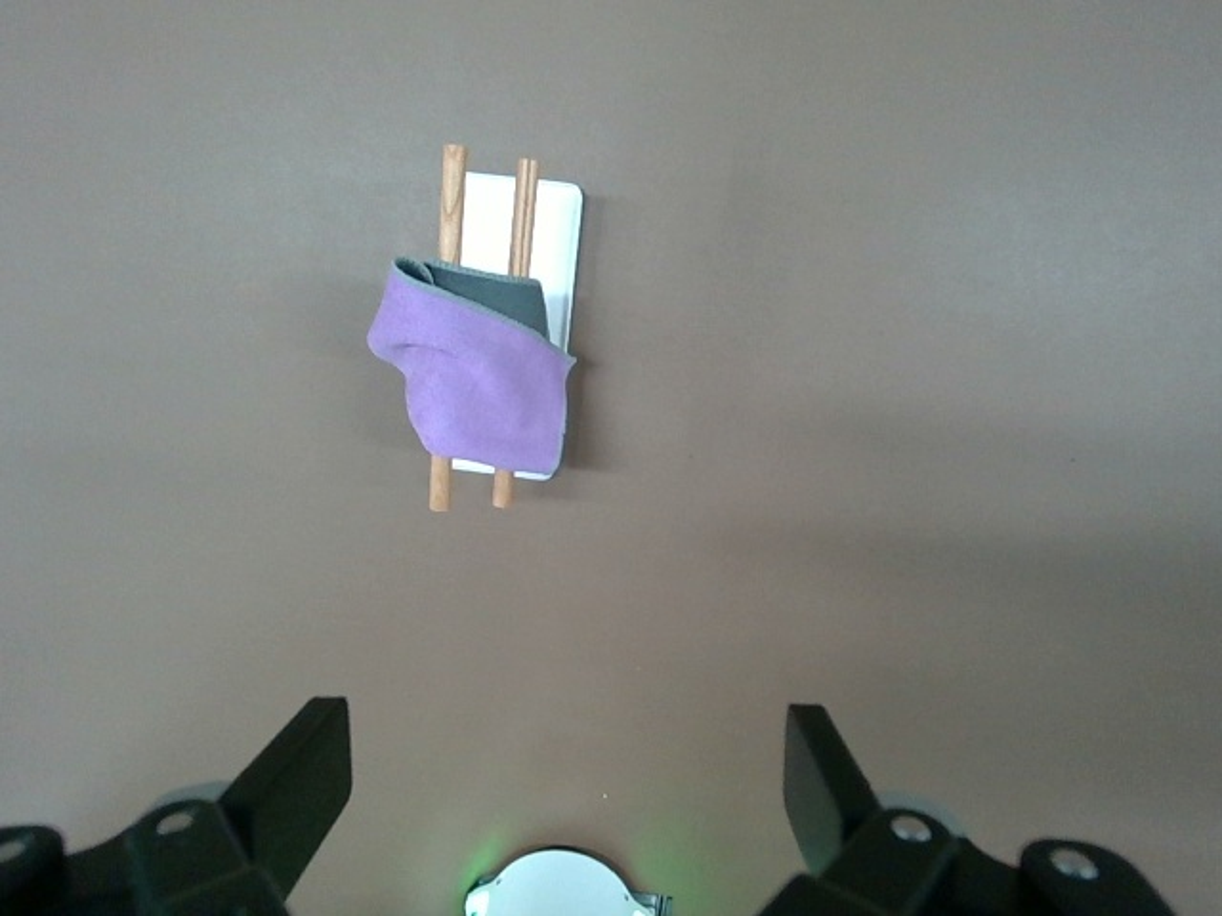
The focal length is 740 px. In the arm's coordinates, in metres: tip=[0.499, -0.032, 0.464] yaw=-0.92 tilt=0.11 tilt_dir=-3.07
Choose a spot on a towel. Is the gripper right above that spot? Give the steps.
Towel: at (482, 367)
Where the gripper would land: (639, 439)
Error right in the image ~ -0.098 m
Error up in the image ~ 0.068 m
Image right, in the arm's axes = (cos(yaw), sin(yaw)) = (cos(-0.92), sin(-0.92)) = (0.606, -0.796)
Image up, in the arm's axes = (-sin(yaw), cos(yaw)) = (0.796, 0.606)
Move = error right * image right + error up * image up = -0.098 * (0.606, -0.796) + 0.068 * (0.796, 0.606) = (-0.005, 0.119) m
Goal = tip + move = (0.499, -0.032) + (-0.005, 0.119) = (0.494, 0.087) m
Distance to move = sqrt((-0.005)**2 + 0.119**2) = 0.119 m
Lined up (within 0.02 m)? 0.119 >= 0.02, so no
